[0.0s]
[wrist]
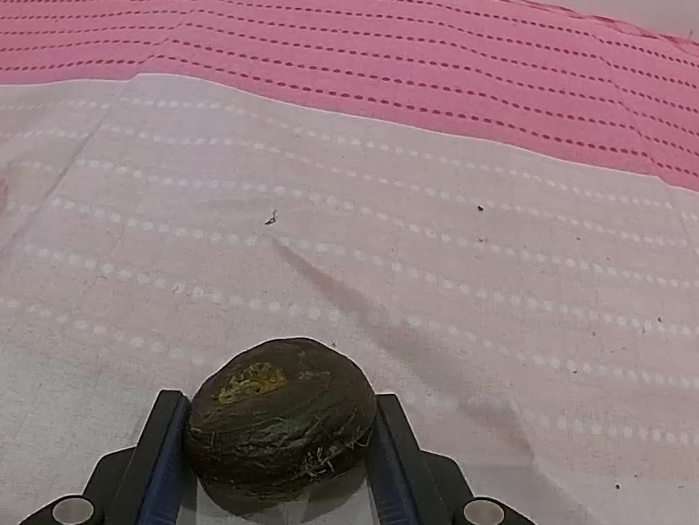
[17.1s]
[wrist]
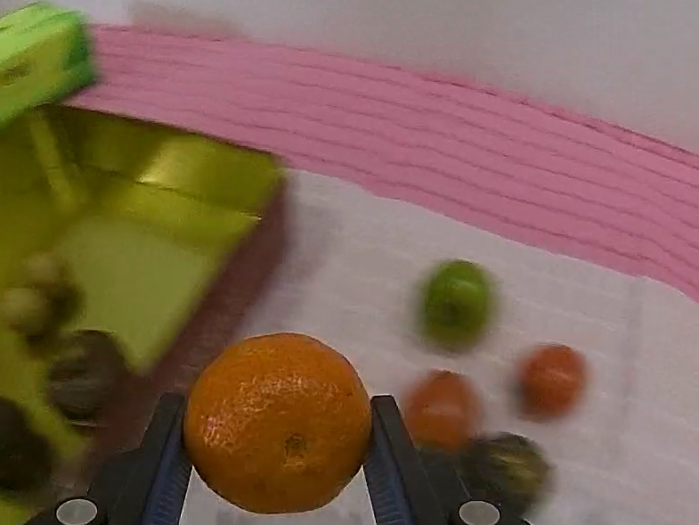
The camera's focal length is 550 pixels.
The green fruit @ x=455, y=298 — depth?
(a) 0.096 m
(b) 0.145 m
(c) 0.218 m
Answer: (c)
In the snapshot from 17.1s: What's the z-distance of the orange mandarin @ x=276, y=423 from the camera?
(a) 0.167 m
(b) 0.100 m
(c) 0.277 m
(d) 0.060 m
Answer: (b)
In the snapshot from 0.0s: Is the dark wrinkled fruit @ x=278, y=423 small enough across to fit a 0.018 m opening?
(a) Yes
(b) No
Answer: (b)
